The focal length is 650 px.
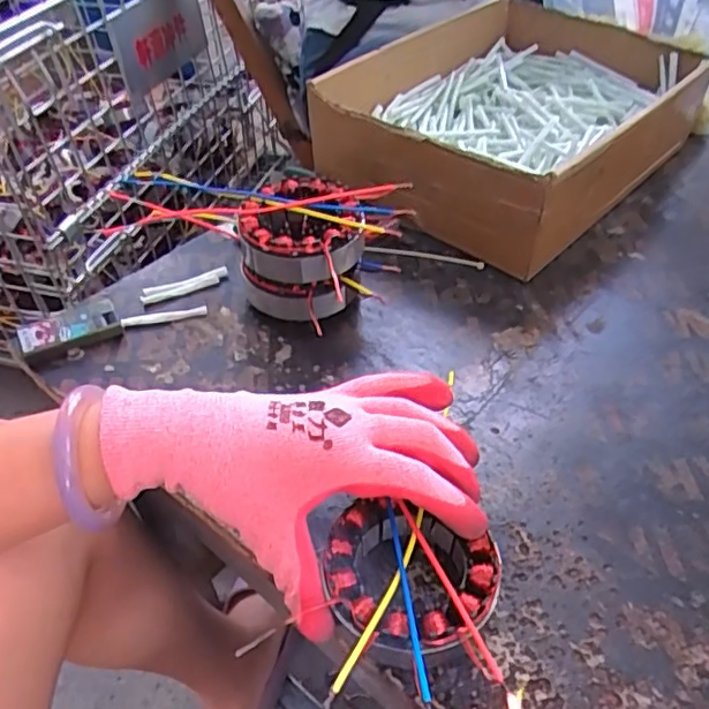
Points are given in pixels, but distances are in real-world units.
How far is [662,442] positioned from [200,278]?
1.161ft

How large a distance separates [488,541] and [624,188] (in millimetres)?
396

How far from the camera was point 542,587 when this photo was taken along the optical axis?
0.34 meters

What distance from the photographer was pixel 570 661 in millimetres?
310

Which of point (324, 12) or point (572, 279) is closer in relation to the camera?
point (572, 279)

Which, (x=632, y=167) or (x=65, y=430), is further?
(x=632, y=167)

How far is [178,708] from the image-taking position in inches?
32.14

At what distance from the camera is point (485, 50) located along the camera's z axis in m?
0.71

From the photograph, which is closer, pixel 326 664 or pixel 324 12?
pixel 326 664

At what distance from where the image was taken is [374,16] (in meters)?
0.97

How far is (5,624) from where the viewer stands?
0.33m

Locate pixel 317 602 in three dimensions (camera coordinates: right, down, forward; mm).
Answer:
(-17, 117, 302)

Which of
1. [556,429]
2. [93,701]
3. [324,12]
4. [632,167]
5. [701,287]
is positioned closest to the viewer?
[556,429]

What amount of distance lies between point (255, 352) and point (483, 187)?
20.9 cm

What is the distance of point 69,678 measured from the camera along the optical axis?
83.4 cm

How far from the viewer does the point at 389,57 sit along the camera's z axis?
24.41 inches

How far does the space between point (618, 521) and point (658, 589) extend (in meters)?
0.04

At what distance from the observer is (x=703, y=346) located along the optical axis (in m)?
0.47

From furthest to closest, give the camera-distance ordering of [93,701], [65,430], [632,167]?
1. [93,701]
2. [632,167]
3. [65,430]

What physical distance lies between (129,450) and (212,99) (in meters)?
1.15

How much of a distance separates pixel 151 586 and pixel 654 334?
0.41 meters

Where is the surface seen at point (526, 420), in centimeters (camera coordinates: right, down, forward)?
(11.2, 4.3, 42.0)

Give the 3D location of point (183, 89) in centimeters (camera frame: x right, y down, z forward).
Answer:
(-32.5, -50.5, 129.5)
